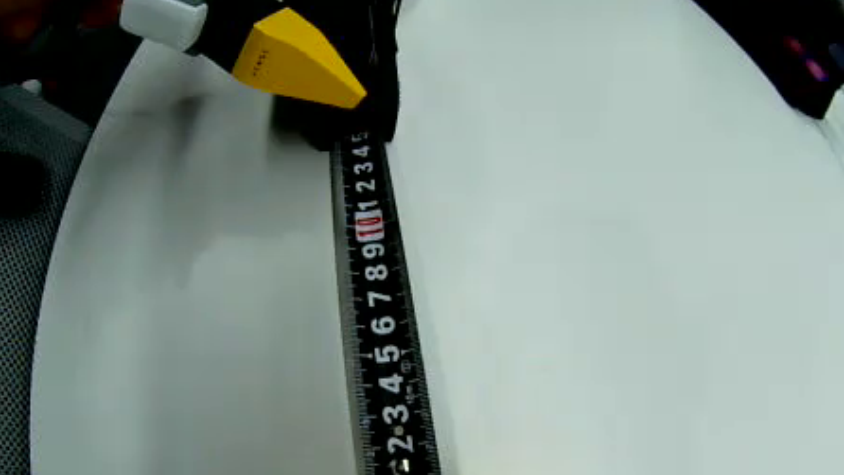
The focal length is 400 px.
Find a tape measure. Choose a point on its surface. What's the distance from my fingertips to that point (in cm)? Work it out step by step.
Where the fingertips would meet: pixel (421, 473), depth ≈ 12.5 cm
Tape measure: pixel (386, 371), depth ≈ 12.2 cm
Forward = object depth − fingertip depth = 12.2 − 12.5 = -0.3 cm
Right of the fingertips ≈ -1.1 cm
Down from the fingertips ≈ -3.7 cm
Straight-line distance = √(forward² + right² + down²) = √((-0.3)² + (-1.1)² + (-3.7)²) = 3.9 cm
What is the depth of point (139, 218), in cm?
17.7
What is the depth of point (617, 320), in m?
0.144
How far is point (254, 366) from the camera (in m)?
0.145
